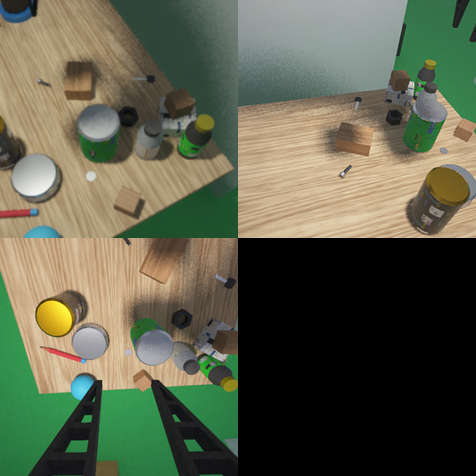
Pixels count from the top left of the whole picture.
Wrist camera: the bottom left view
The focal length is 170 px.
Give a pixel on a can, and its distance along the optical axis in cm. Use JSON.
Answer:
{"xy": [151, 342], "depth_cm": 32.5}

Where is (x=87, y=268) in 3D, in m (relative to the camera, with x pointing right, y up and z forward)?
(-0.067, 0.185, 0.368)

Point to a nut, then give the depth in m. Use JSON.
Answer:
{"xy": [185, 321], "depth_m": 0.413}

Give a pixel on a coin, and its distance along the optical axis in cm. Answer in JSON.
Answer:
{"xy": [128, 352], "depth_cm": 44.9}

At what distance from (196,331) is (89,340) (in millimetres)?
263

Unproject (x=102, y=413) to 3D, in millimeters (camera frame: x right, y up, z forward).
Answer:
(-153, -518, 1559)

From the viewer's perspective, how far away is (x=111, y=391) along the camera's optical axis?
4.802 feet

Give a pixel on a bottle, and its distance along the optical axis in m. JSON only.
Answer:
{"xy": [184, 358], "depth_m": 0.370}

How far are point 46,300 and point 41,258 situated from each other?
0.144m

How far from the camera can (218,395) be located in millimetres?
1522

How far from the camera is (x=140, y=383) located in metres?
0.448

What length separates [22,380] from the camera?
4.538 feet

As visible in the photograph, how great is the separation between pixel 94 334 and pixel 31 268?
0.617 ft

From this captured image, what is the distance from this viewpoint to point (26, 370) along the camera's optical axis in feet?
4.419

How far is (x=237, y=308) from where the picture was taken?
16.39 inches

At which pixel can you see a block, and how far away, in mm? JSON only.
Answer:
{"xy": [163, 254], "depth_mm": 331}

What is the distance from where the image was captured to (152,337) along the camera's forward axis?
1.053 feet

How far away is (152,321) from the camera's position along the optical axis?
1.265ft
